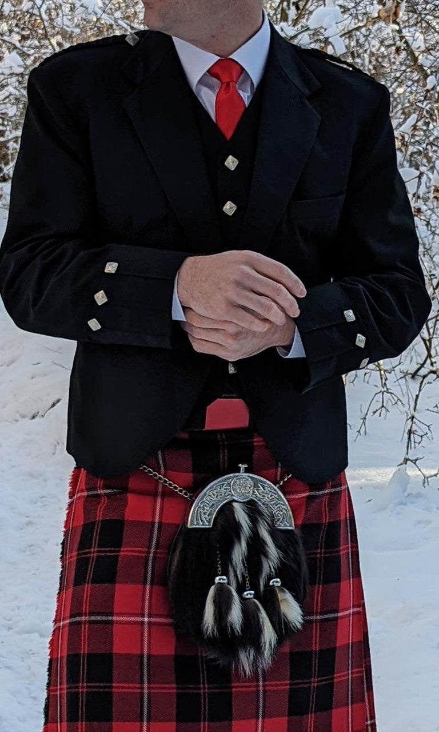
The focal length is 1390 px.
Camera-to-jacket cuff seen at (329,336) range? No need to be exact.
Answer:
About 179cm.
Give the depth of the jacket sleeve seen at (366,269) relative to the camera. No need to be exact.
Answer:
About 190cm.
Estimate how far from the lens the point at (45,246) is. No need to be exact.
Answer:
About 177cm.
